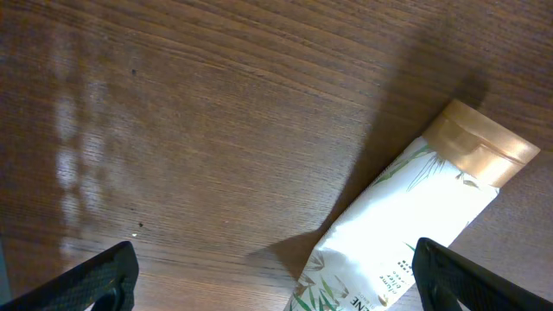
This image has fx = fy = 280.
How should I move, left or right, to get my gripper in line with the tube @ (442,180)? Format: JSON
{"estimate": "right"}
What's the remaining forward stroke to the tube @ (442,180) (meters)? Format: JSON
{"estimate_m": 0.055}
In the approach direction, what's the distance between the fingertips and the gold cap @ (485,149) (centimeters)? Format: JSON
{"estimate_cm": 5.2}
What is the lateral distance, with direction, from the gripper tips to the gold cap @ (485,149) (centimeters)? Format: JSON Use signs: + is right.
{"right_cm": 10.1}
